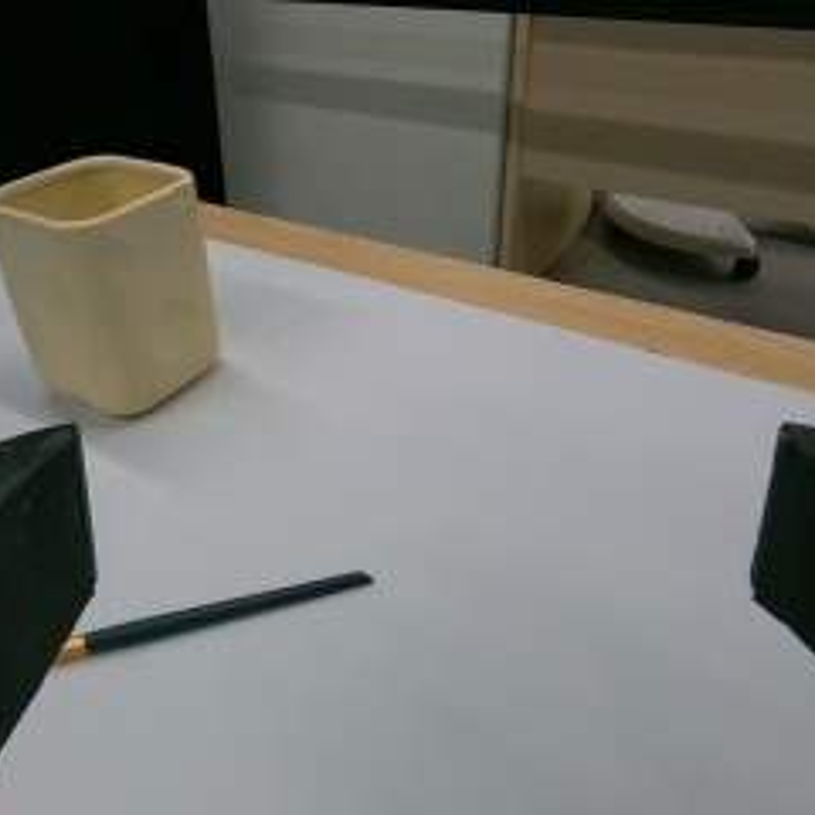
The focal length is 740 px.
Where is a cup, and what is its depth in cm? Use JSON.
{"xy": [93, 232], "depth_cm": 31.7}
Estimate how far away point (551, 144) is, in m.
1.45
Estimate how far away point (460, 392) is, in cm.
39.0
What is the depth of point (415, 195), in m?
1.60
